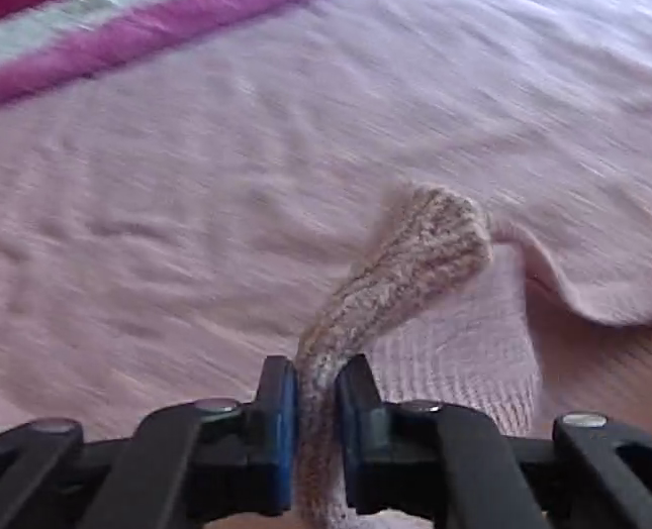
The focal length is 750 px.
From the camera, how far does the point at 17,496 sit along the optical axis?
0.257 ft

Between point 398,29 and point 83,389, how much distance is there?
1.926 ft

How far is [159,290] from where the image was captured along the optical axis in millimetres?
461

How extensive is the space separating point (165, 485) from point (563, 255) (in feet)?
1.04

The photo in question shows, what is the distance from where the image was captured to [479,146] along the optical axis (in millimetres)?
496

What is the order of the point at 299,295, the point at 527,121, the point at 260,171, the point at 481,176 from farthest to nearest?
the point at 260,171
the point at 527,121
the point at 481,176
the point at 299,295

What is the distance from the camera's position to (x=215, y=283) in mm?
447

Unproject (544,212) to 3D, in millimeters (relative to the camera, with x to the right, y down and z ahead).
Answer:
(121, -28, 405)

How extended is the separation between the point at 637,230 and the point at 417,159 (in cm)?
18.2

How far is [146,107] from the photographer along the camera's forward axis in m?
0.84

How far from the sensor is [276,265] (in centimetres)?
44.5

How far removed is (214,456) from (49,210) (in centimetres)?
60.3

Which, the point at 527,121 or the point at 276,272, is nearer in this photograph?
the point at 276,272

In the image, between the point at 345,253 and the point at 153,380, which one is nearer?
the point at 153,380

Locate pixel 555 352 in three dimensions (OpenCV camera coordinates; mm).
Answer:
(87, 35, 277)

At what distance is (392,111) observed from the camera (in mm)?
602

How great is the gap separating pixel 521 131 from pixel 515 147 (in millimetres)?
22

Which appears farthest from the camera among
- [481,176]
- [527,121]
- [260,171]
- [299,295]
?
[260,171]

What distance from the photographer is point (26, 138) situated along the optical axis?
0.88m

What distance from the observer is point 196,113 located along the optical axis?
76.0 centimetres

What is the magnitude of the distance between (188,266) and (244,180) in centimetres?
11.7

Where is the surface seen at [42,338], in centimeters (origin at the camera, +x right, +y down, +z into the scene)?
(-17.7, 4.9, 44.8)
